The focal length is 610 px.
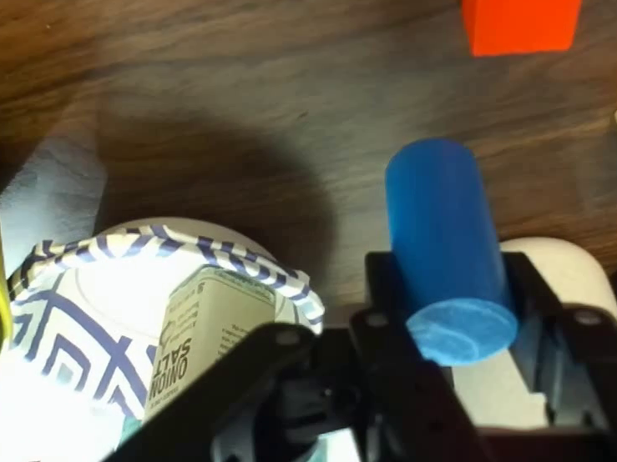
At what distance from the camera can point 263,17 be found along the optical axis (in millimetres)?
204

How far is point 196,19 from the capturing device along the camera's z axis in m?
0.205

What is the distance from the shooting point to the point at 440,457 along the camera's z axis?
8.1 centimetres

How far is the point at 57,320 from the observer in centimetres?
30.2

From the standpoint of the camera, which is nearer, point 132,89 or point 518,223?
point 132,89

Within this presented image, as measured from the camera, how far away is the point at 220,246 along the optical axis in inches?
9.27

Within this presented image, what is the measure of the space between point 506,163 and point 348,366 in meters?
0.156

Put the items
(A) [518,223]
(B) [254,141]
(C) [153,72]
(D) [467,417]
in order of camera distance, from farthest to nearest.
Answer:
(A) [518,223]
(B) [254,141]
(C) [153,72]
(D) [467,417]

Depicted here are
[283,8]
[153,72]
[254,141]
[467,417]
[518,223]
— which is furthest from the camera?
[518,223]

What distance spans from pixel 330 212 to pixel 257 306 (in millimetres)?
59

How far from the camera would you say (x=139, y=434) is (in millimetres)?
96

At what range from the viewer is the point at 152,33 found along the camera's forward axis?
0.210m

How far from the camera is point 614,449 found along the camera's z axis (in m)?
0.084

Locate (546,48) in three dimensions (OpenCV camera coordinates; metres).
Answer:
(0.070, -0.053, 0.174)

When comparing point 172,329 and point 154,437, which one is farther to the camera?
point 172,329

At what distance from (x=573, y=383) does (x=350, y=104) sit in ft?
0.474

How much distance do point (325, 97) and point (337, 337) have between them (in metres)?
0.120

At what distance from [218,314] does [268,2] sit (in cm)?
14.0

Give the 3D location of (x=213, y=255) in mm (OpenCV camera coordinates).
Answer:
(-36, 9, 233)

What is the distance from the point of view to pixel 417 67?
215 millimetres

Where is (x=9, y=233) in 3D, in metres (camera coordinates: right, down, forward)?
(-0.138, 0.001, 0.292)

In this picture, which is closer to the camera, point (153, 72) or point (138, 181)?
point (153, 72)

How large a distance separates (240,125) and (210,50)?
0.033 meters
